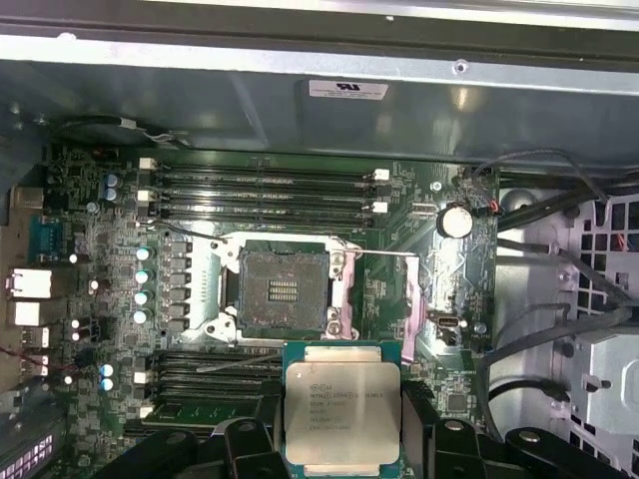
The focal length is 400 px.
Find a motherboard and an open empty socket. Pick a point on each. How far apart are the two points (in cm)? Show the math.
Motherboard: at (201, 230), depth ≈ 26.5 cm
Open empty socket: at (284, 289), depth ≈ 26.3 cm
Difference in the image plane ≈ 6.9 cm
Depth difference = 26.5 − 26.3 = 0.2 cm
Straight-line distance = √(difference in the image plane² + depth difference²) = √(6.9² + 0.2²) = 6.9 cm
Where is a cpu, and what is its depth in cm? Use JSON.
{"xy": [341, 413], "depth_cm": 14.2}
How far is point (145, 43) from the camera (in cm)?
11.5
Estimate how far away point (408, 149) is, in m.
0.25
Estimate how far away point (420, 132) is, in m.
0.21
